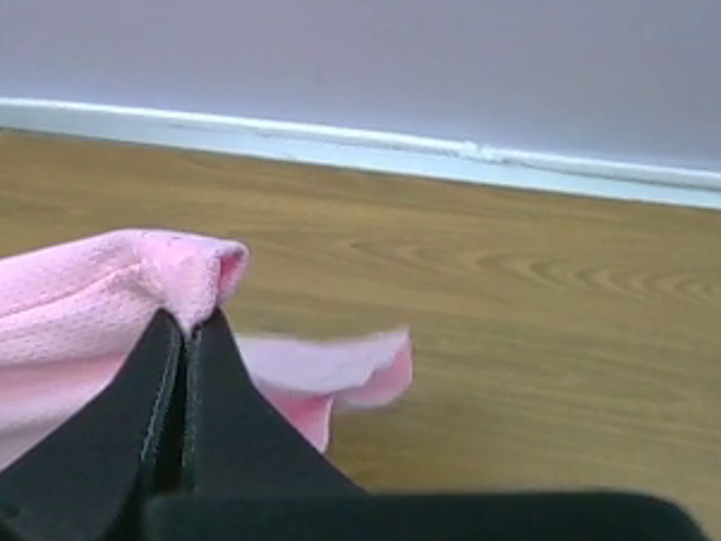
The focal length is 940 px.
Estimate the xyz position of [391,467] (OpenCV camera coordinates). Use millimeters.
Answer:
(18, 124, 612)

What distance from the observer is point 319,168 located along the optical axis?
0.737 metres

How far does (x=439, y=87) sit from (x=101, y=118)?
0.316 metres

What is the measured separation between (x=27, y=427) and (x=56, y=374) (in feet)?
0.057

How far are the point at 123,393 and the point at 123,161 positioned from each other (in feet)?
2.319

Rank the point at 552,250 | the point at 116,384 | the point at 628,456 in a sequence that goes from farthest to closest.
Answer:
1. the point at 552,250
2. the point at 628,456
3. the point at 116,384

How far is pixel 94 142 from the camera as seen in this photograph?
2.613 ft

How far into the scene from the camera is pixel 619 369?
618 millimetres

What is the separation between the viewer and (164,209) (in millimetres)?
745

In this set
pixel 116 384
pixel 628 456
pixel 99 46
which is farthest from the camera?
pixel 99 46

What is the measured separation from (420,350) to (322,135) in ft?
0.673

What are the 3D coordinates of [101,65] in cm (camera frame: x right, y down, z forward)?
(-21.7, -17.2, 76.0)

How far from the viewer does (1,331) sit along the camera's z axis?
165 millimetres

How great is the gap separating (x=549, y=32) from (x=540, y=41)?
10mm

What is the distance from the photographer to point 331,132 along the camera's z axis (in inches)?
29.52

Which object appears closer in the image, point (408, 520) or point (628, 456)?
point (408, 520)

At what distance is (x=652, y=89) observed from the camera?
623 mm

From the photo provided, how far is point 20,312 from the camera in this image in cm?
16.5

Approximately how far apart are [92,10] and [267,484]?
68.2 cm

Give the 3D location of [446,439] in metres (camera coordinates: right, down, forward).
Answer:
(0.052, 0.105, 0.615)

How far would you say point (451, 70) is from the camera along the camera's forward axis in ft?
2.155

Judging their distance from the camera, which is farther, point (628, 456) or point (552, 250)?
point (552, 250)

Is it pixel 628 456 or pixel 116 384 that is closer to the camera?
pixel 116 384
